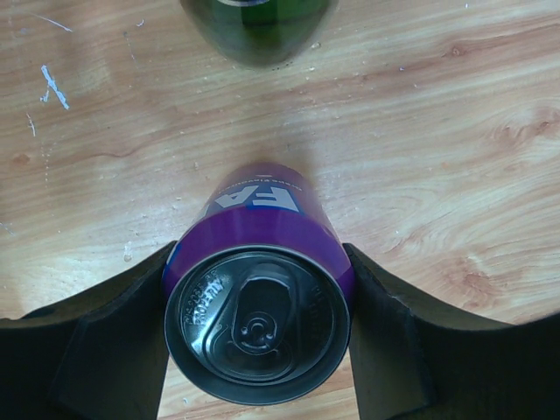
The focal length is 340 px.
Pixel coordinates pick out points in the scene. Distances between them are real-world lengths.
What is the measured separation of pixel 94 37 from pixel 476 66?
0.22 meters

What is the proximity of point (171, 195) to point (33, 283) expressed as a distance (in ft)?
0.35

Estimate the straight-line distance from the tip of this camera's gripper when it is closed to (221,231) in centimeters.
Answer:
4.7

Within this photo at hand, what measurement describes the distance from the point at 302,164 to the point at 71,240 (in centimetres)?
15.0

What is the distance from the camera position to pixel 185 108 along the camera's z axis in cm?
19.6

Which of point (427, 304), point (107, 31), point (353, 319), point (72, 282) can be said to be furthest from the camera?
point (72, 282)

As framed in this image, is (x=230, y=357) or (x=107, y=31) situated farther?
(x=107, y=31)

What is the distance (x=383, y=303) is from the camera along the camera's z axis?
85 millimetres

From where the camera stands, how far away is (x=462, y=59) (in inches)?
7.65

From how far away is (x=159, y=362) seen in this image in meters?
0.11

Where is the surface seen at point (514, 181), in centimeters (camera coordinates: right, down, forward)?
(14.7, -1.6, 20.9)

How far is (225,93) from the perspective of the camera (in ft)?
0.64

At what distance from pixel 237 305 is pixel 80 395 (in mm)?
43

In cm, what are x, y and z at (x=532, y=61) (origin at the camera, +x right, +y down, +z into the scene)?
(14.8, -8.5, 19.5)

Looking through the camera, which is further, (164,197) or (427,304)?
(164,197)

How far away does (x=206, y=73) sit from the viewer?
0.19 m

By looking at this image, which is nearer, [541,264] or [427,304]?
[427,304]

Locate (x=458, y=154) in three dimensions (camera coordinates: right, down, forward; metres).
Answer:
(0.110, -0.032, 0.205)

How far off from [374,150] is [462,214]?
0.231 ft

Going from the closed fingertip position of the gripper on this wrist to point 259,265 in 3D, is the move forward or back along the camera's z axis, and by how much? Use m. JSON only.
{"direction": "back", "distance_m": 0.050}

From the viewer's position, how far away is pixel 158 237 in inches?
8.30

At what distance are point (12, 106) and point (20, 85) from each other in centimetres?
1.3

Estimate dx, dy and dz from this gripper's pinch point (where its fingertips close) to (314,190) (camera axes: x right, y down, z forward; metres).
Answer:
(0.029, -0.030, 0.058)

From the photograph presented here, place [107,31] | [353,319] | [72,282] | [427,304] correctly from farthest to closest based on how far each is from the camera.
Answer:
[72,282] → [107,31] → [353,319] → [427,304]

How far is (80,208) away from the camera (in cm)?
20.6

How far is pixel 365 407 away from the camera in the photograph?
0.334 feet

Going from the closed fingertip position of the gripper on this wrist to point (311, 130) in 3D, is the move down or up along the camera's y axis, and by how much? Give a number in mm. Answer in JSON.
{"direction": "up", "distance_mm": 65}
